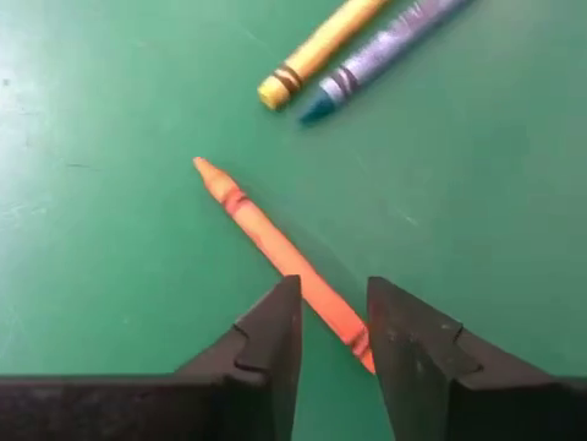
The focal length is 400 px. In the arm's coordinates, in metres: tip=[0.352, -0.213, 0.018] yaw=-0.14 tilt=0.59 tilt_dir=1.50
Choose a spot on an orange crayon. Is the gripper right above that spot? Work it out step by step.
Orange crayon: at (285, 252)
Spot straight below the gripper: (334, 296)
Gap right in the picture: about -0.015 m
Gap up in the picture: about 0.014 m
Picture right, in the arm's axes = (cos(yaw), sin(yaw)) = (cos(-0.14), sin(-0.14)) = (0.990, -0.140)
Picture up, in the arm's axes = (-sin(yaw), cos(yaw)) = (0.140, 0.990)
Move = gap right * picture right + gap up * picture up = -0.015 * (0.990, -0.140) + 0.014 * (0.140, 0.990) = (-0.013, 0.016) m
Goal = tip + move = (0.352, -0.213) + (-0.013, 0.016) = (0.339, -0.197) m
Length of the move = sqrt((-0.013)^2 + 0.016^2) = 0.021 m
Lined up (within 0.02 m)? 0.021 >= 0.02, so no
